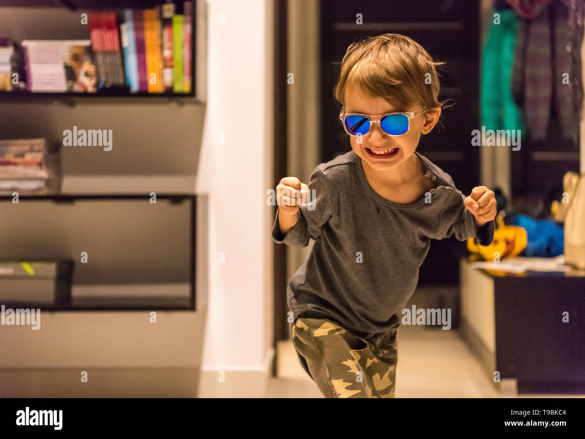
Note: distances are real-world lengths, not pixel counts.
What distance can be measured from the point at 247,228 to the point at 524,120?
1.26 metres

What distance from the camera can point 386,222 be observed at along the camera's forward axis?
1129 millimetres

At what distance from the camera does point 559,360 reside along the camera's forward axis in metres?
1.90

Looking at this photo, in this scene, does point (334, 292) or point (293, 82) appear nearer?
point (334, 292)

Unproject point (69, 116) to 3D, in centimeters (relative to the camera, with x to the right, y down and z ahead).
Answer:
(-86, -40, 203)

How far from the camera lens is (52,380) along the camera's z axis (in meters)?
2.02

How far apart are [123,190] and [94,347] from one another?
2.02 feet

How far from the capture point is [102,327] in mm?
2043

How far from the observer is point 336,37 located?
2321 mm

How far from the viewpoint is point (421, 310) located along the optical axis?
2502mm

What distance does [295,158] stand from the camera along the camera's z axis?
2.46 metres

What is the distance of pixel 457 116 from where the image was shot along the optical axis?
2.37 metres

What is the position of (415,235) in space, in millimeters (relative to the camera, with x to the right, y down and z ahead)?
(264, 34, 1137)

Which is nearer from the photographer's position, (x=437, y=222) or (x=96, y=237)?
(x=437, y=222)

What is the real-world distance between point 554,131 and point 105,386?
6.84 ft

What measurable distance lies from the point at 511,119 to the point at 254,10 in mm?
1168

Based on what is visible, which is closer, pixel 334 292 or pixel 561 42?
pixel 334 292

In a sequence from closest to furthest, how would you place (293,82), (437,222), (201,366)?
(437,222) → (201,366) → (293,82)

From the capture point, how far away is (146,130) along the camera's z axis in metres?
2.04

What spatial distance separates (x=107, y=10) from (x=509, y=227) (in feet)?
6.08

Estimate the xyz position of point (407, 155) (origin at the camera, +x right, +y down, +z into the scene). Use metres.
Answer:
(0.23, -0.13, 1.07)

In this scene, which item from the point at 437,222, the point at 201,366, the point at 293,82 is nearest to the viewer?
the point at 437,222

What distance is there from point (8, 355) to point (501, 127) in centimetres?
223
